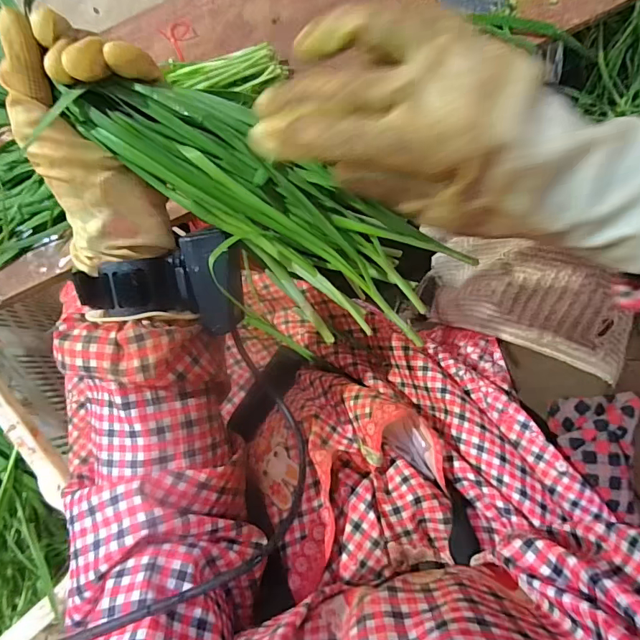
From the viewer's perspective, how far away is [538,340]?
39.7cm

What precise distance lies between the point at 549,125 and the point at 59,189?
262 millimetres

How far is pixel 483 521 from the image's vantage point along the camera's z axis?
0.348m

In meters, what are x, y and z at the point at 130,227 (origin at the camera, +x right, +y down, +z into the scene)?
(-0.119, -0.058, 0.271)

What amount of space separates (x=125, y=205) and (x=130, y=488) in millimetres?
169

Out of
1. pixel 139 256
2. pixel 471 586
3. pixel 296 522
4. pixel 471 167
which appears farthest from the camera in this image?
pixel 296 522

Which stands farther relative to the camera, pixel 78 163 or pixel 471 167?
pixel 78 163

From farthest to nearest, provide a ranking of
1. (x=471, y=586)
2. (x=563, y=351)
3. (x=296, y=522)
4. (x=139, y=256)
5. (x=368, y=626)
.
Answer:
(x=563, y=351)
(x=296, y=522)
(x=139, y=256)
(x=471, y=586)
(x=368, y=626)

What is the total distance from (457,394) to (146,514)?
255mm

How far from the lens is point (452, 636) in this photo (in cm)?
18.1

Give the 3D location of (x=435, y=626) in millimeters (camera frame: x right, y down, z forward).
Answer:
(50, 134, 194)

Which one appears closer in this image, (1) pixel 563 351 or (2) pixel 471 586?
(2) pixel 471 586

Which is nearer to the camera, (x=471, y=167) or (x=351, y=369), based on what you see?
(x=471, y=167)

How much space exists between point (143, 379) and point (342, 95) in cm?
18.7

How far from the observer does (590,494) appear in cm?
34.7

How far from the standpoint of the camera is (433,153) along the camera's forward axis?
174mm

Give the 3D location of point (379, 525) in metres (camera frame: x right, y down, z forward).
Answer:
(0.045, 0.154, 0.331)

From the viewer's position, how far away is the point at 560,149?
17.5 cm

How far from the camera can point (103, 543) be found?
0.798ft

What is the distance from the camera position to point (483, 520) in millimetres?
347

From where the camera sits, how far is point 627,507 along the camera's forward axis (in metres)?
0.368

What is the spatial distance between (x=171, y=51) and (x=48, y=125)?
15.43 inches

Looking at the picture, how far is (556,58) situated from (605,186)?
559 millimetres
